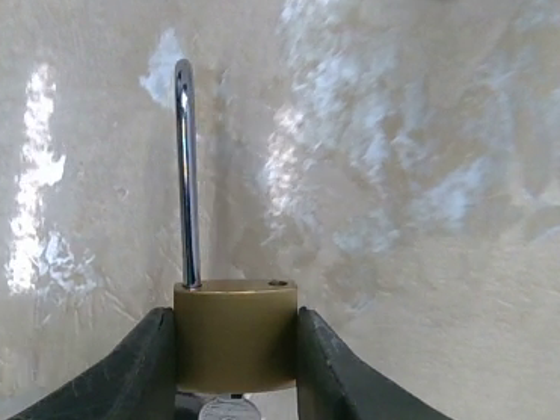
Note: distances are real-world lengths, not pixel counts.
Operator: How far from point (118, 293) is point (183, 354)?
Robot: Around 2.4 inches.
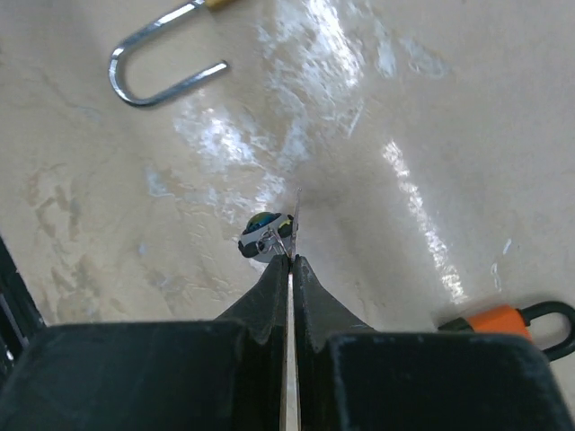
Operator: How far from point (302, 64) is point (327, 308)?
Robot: Around 6.7 inches.
